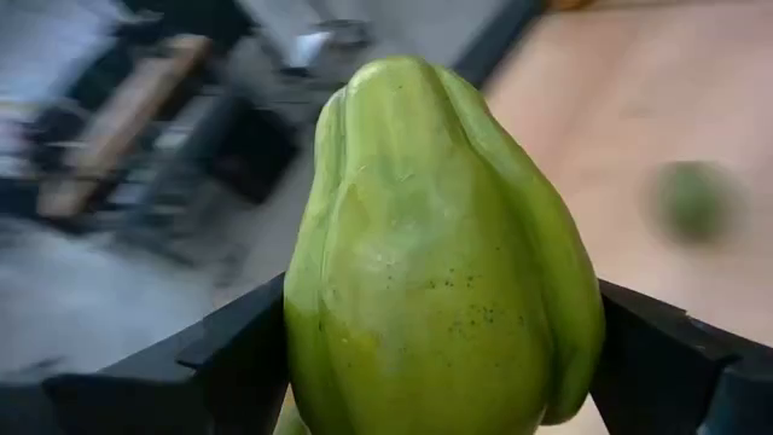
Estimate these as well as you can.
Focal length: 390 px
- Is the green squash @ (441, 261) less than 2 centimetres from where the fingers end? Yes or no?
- no
